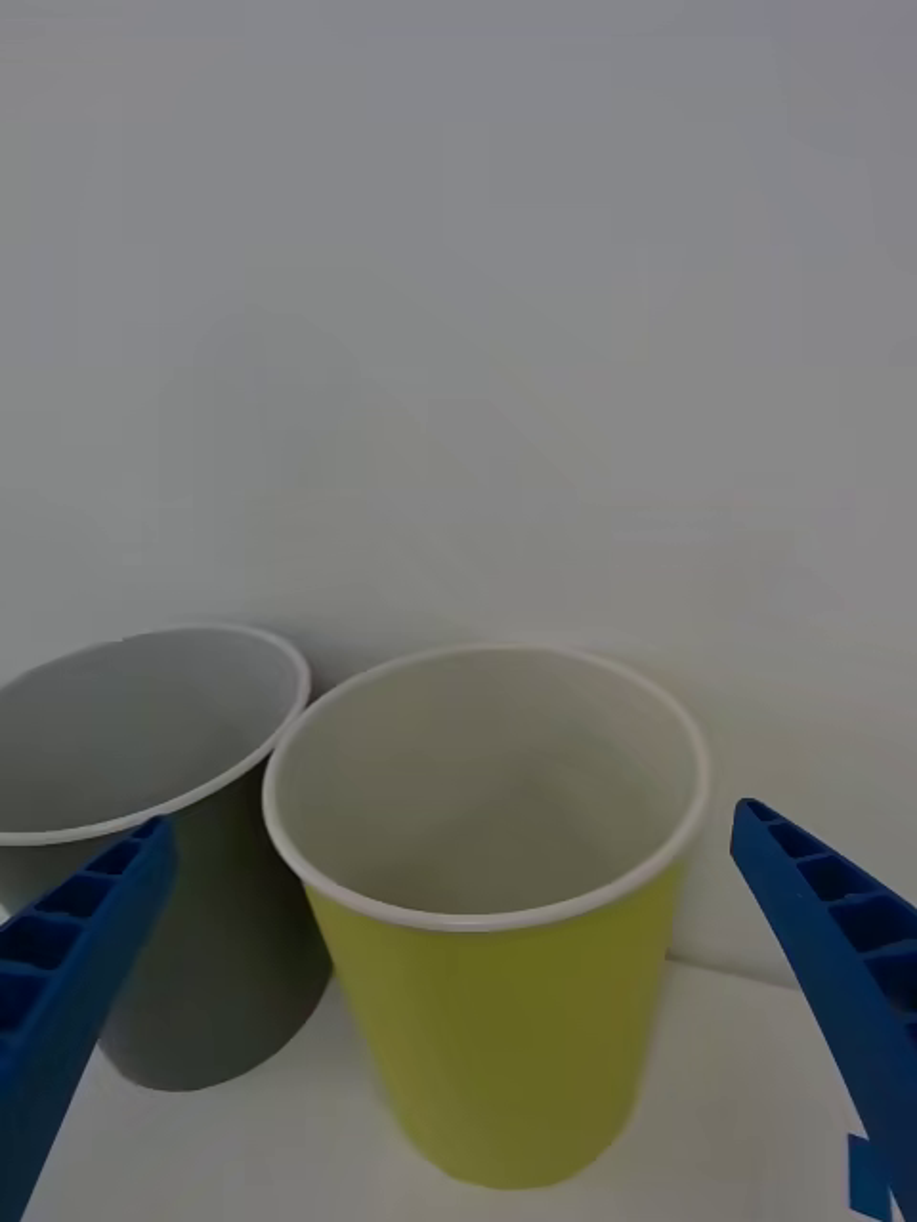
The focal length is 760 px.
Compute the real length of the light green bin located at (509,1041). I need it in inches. 10.8 inches
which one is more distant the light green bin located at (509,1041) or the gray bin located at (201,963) the gray bin
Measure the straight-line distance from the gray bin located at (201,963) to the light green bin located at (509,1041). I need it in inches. 7.1 inches
